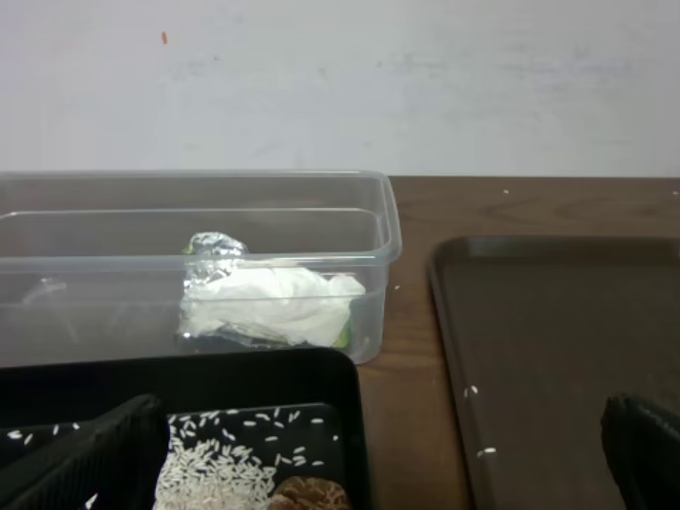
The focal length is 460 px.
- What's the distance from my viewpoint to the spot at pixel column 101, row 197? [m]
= 0.400
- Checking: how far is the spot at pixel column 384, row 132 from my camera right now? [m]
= 0.589
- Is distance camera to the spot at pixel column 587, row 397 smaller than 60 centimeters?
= Yes.
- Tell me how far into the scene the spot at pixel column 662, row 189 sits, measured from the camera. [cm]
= 56.7
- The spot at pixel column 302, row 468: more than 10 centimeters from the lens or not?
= Yes.
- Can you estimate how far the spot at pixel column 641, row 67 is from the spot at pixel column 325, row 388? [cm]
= 55.0
